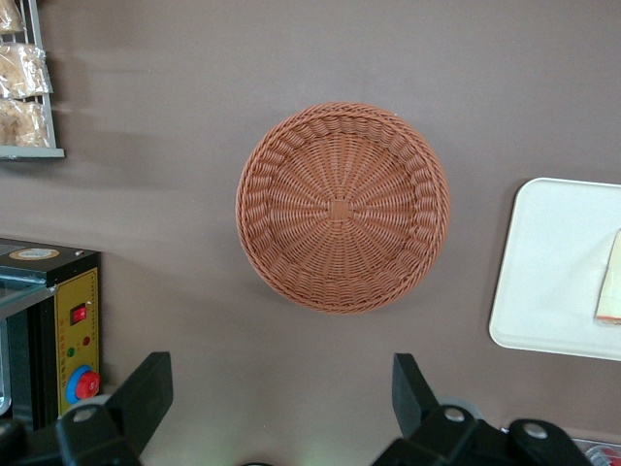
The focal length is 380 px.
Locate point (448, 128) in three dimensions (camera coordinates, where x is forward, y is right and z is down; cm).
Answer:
(53.8, 19.5, -15.7)

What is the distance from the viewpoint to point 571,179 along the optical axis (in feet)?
1.766

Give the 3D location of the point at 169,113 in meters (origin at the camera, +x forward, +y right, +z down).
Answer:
(0.565, -0.217, -0.188)

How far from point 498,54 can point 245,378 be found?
630 millimetres

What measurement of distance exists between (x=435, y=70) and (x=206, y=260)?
446mm

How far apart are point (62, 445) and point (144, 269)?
1.863 feet

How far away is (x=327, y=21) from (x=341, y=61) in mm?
56

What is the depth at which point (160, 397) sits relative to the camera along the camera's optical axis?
0.455 ft

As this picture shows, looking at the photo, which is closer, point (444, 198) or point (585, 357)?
point (444, 198)

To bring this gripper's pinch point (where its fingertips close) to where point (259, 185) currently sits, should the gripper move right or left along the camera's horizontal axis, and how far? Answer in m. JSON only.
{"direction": "left", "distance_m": 0.065}

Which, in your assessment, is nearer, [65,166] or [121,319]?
[65,166]

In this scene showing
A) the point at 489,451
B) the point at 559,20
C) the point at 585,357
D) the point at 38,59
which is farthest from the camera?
the point at 585,357

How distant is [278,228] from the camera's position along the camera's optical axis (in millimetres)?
575

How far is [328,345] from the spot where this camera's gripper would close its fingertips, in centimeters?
47.5

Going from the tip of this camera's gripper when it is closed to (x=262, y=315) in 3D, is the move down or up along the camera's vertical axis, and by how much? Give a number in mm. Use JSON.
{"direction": "down", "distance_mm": 74}

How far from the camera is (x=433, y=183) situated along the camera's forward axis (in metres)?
0.501

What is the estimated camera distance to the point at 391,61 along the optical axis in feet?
1.726

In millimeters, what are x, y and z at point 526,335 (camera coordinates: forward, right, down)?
(589, 336, 153)

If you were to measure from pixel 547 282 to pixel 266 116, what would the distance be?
49.3 cm

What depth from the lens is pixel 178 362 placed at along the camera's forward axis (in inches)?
25.56

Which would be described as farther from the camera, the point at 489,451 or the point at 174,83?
the point at 174,83

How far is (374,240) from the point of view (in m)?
0.566

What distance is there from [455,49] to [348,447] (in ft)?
2.155

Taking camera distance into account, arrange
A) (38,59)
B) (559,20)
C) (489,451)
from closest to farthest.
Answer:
(489,451)
(559,20)
(38,59)

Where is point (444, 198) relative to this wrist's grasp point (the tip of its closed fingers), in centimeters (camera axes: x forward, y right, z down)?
(33.7, 18.7, -10.5)

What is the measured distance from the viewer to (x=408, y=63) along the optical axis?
52.5 cm

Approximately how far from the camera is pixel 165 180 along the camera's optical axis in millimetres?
586
